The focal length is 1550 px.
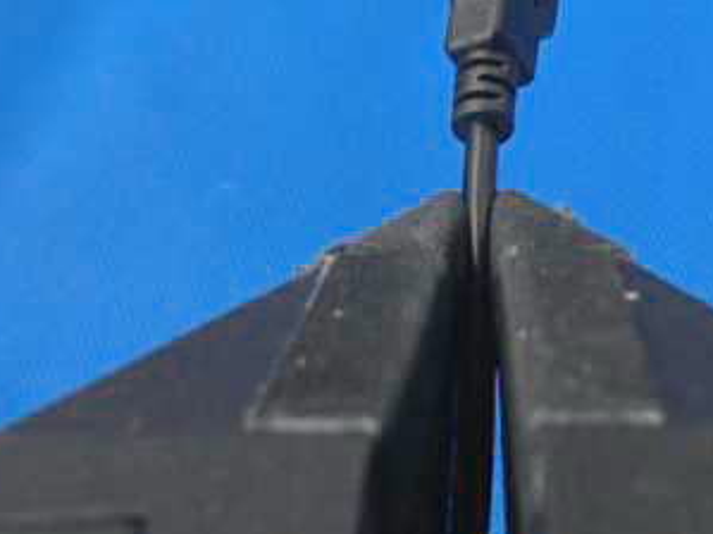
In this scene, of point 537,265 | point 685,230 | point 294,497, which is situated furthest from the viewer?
point 685,230

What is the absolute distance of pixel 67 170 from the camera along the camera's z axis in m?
0.29

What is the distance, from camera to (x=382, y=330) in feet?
0.36

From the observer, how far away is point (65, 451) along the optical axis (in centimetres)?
8.9

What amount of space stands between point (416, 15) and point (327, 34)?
1.8 cm

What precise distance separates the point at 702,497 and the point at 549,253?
4.7 centimetres

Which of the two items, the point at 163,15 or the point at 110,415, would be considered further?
the point at 163,15

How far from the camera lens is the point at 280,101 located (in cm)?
29.5

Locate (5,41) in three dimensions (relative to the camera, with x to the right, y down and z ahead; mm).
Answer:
(-67, -44, 303)

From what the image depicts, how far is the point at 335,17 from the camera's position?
30.1 centimetres

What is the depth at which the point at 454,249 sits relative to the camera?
0.13 metres

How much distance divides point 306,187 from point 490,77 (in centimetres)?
14.5

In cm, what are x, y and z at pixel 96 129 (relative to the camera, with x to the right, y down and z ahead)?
(-4.8, -2.6, 29.4)

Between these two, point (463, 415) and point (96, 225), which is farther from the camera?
point (96, 225)

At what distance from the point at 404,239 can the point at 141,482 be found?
5.1 centimetres

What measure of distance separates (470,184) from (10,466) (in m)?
0.06

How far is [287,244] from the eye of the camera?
0.924 ft

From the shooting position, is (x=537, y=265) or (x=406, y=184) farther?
(x=406, y=184)

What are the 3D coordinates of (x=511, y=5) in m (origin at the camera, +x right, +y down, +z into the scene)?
(0.015, -0.025, 0.146)

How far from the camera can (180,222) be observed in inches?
11.19

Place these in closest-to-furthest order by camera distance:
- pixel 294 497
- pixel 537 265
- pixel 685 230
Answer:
pixel 294 497 → pixel 537 265 → pixel 685 230

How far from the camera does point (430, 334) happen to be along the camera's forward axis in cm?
11.4
